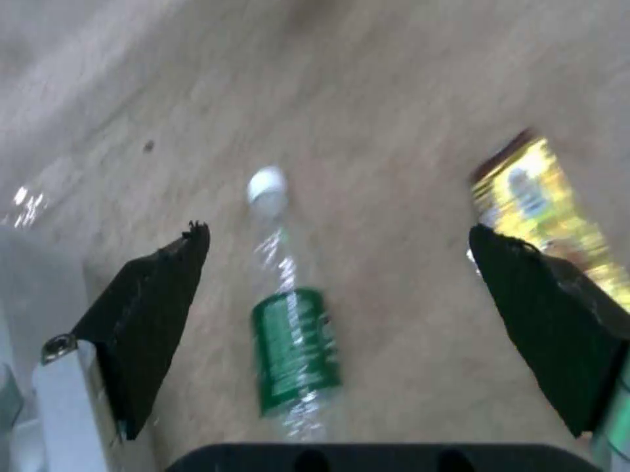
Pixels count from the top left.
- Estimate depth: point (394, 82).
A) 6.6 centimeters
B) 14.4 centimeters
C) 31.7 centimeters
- C
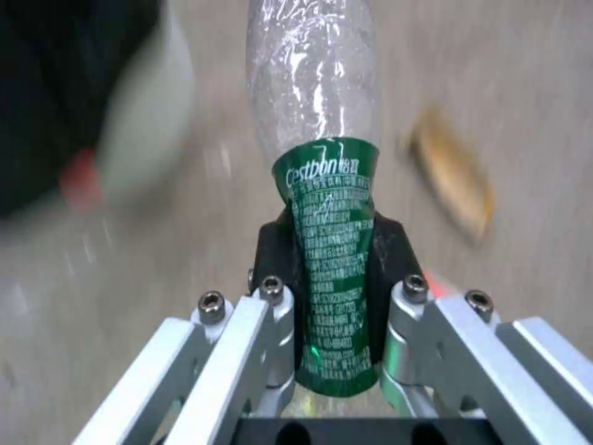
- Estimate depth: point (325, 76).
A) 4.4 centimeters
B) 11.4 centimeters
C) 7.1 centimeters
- B
